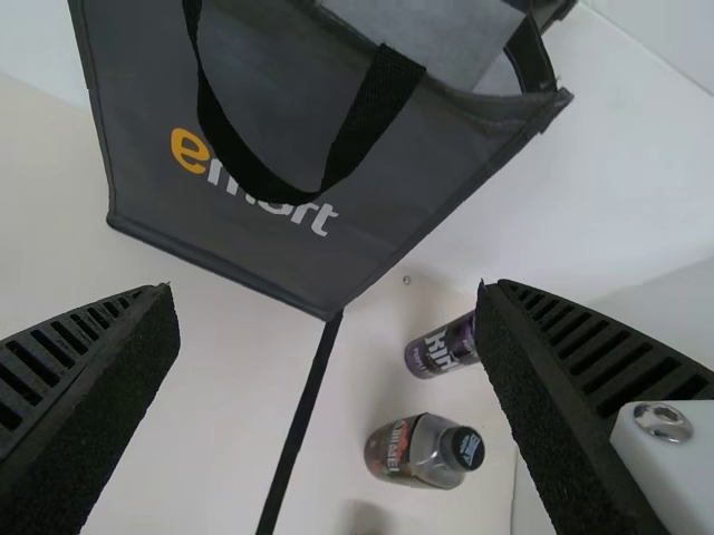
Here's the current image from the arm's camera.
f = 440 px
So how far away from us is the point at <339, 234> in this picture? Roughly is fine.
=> 16 in
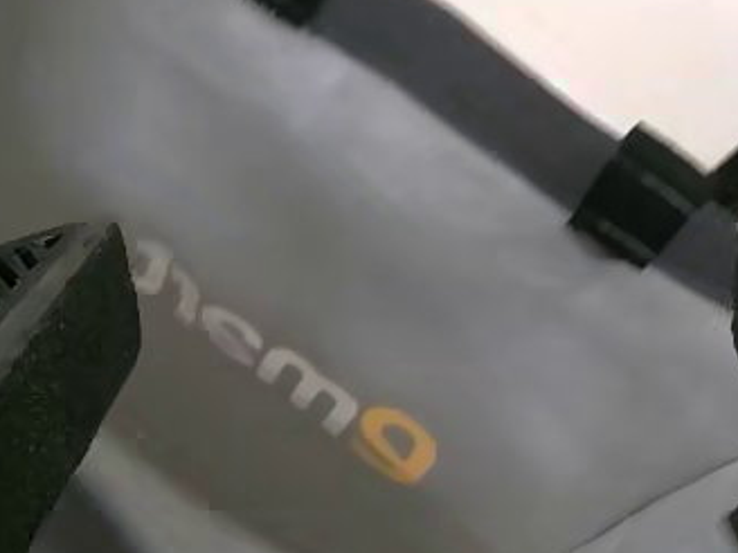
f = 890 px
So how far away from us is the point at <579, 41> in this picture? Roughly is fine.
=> 24 in
